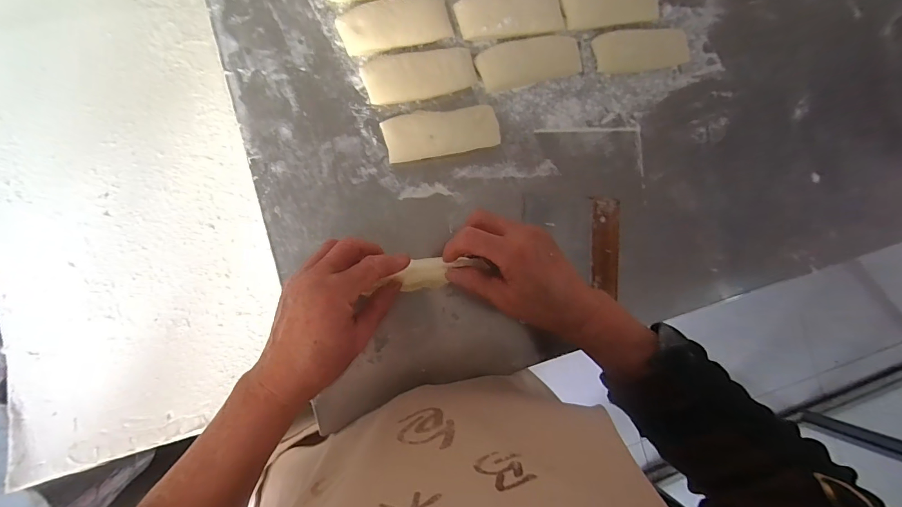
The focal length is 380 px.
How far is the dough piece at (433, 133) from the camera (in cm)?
41.7
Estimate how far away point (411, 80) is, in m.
0.405
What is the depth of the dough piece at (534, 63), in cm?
44.4
